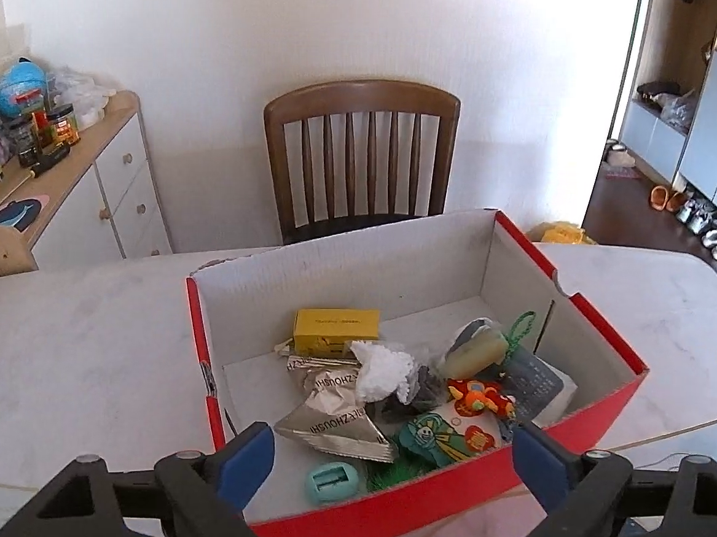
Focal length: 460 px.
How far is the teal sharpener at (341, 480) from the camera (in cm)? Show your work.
Physical span ~ 4.1 cm
Edge pixels: (306, 489), (362, 476)
Apparent span = sqrt((362 - 306)**2 + (489 - 476)**2) = 57 px
Distance from the camera = focal length * physical span / apparent span = 460 * 4.1 / 57 = 33.1 cm
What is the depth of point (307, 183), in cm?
108.4
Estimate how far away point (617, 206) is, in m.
2.25
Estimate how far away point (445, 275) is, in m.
0.44
